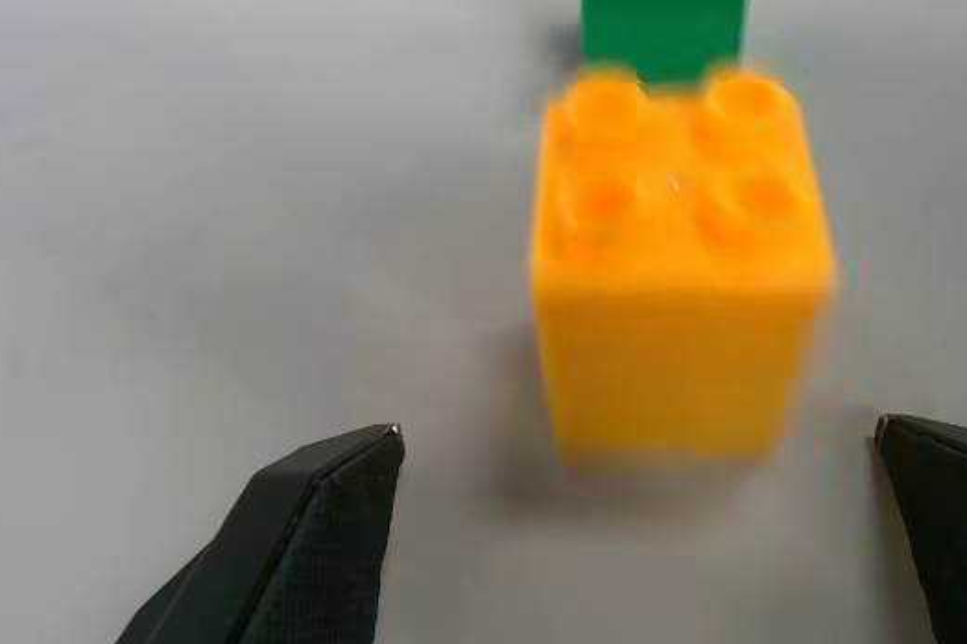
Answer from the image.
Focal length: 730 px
Question: 1 cm wide hole, the yellow-orange cube at 681,270 pass or not
Answer: no

Question: What would the yellow-orange cube at 681,270 measure tip to tip? Tell me briefly.
Answer: close to 4.6 cm

Question: Tell which is farther away: the yellow-orange cube at 681,270 or the green cube at 661,10. Tell me briefly.
Answer: The green cube.

Question: Measure the straight-line distance from the green cube at 661,10 to the yellow-orange cube at 681,270. Tell me briefly.
Answer: About 7.9 cm.

